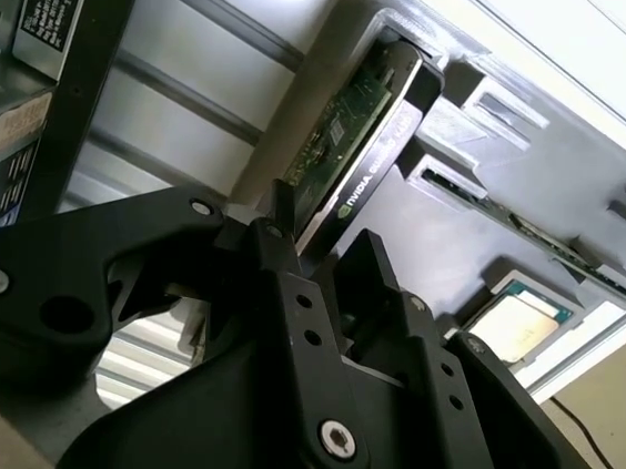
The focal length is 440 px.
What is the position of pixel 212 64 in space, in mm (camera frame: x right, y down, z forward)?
(-44, -74, 190)

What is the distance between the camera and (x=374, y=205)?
222 millimetres

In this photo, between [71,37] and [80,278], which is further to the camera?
[71,37]

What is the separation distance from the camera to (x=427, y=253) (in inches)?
9.32

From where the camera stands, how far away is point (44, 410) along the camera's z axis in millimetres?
59

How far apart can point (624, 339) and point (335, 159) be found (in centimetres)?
25.4

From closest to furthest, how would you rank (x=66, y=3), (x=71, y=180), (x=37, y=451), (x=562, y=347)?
(x=37, y=451) < (x=66, y=3) < (x=71, y=180) < (x=562, y=347)

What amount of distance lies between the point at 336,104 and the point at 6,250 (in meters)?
0.123

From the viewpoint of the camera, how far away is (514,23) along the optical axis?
0.185 metres

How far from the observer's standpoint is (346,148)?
0.443ft

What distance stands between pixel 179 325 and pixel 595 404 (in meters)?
1.893

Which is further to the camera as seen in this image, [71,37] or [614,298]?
[614,298]

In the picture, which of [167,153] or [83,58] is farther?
[167,153]

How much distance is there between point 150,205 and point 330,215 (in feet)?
0.203

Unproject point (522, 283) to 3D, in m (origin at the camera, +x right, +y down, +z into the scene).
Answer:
(0.111, 0.026, 0.234)

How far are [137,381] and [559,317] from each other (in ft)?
0.885

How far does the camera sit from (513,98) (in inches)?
6.76

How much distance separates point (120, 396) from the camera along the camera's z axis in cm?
30.4

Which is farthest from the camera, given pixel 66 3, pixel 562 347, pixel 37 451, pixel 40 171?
pixel 562 347

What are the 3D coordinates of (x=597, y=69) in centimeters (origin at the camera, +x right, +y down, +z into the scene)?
(12.5, -7.3, 19.5)

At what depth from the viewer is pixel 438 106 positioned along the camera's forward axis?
195 millimetres

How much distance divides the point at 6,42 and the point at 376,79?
140 millimetres

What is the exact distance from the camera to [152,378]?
11.63 inches
